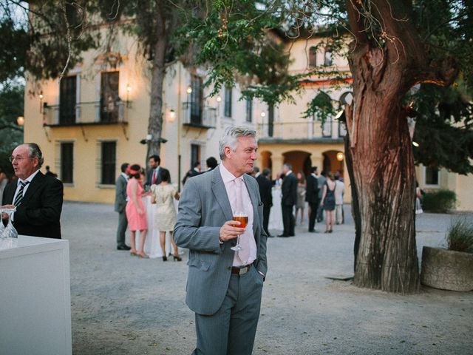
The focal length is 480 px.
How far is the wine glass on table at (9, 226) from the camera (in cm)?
327.0
